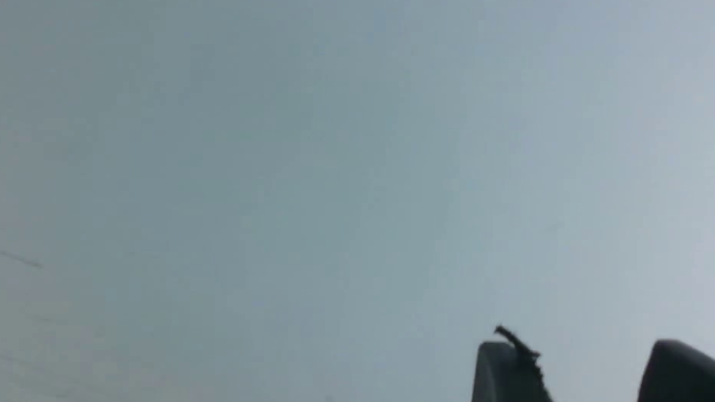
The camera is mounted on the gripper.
the spot at x=513, y=69 z distance from camera = 480 millimetres
depth of the spot at x=180, y=387 = 541 millimetres
the spot at x=79, y=272 depth from viewpoint = 510 millimetres
